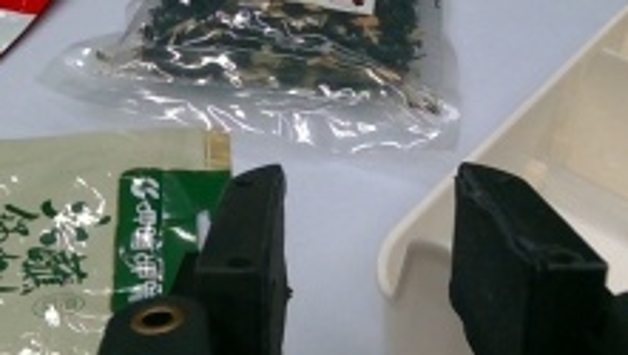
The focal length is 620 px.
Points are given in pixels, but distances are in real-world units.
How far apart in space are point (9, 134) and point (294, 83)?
13.9 centimetres

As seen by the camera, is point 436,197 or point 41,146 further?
point 41,146

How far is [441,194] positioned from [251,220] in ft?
0.401

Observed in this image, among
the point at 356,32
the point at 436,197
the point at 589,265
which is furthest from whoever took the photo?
the point at 356,32

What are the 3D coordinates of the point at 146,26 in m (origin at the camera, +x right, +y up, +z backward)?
(-0.088, 0.079, -0.324)

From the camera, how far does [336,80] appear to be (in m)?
0.294

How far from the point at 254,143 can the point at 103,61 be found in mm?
90

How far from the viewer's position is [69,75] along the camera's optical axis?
0.326 metres

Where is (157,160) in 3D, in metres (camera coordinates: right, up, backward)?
(-0.071, 0.008, -0.280)

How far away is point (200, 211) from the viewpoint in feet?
0.847

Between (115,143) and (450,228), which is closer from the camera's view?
(450,228)

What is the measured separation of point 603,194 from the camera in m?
0.261

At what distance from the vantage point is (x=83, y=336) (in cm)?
22.1

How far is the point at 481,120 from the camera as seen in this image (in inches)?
11.84

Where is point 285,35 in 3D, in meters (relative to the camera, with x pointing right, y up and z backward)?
(-0.014, 0.070, -0.306)

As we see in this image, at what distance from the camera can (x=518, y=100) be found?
1.022ft

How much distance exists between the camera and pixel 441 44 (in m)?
0.318

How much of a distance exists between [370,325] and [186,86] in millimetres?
144

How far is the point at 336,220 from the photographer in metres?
0.258

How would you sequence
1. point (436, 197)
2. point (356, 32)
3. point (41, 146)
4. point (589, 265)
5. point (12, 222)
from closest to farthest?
point (589, 265) < point (436, 197) < point (12, 222) < point (41, 146) < point (356, 32)

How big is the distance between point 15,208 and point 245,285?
21.2 cm

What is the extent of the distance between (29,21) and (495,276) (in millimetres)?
345

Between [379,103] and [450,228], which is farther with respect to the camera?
[379,103]
